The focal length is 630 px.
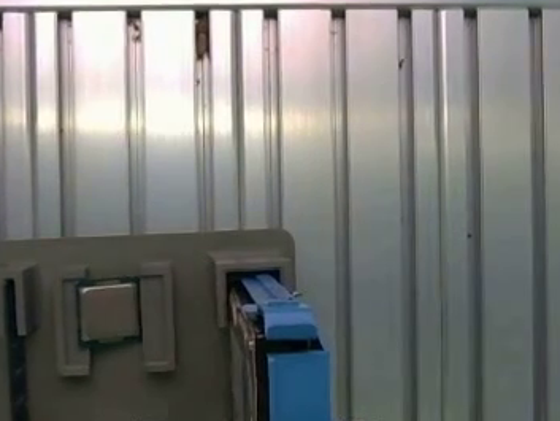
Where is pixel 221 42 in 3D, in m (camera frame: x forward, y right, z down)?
(0.366, -0.035, -0.098)

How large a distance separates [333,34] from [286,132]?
67 mm

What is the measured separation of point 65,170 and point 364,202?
0.176 meters

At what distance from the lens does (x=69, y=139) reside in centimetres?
35.8

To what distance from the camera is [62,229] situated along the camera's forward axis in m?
0.355

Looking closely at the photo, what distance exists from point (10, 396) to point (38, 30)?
0.205 meters

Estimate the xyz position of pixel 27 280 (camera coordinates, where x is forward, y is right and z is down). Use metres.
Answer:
(0.331, -0.137, 0.038)

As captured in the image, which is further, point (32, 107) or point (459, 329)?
point (459, 329)

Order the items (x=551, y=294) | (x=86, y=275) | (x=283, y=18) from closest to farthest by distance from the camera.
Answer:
(x=86, y=275), (x=283, y=18), (x=551, y=294)

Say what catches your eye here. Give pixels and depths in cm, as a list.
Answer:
- small square chip (107,313): 34.1 cm
- disk (283,374): 21.1 cm

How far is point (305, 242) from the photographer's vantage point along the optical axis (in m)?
0.375

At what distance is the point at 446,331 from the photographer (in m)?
0.388

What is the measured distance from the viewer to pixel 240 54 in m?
0.367

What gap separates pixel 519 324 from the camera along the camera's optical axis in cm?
39.3

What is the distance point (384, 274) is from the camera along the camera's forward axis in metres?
0.382

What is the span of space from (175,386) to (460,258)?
18.5 centimetres

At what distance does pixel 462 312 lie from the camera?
0.389 m

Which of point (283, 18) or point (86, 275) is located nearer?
point (86, 275)
